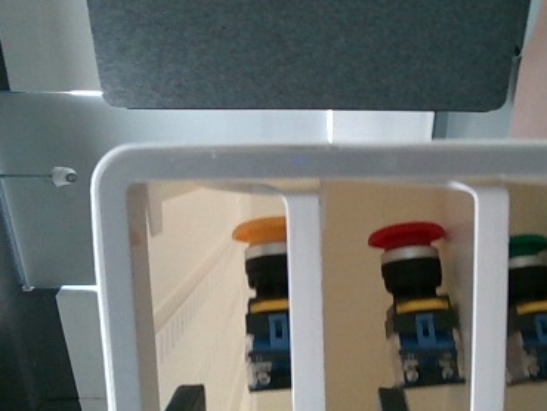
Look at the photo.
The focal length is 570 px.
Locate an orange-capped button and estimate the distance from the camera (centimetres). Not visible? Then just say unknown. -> (263, 302), 25 cm
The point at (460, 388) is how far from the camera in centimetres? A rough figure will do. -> 25
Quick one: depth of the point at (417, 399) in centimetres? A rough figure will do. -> 26
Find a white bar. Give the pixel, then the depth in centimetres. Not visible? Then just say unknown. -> (306, 348), 20 cm
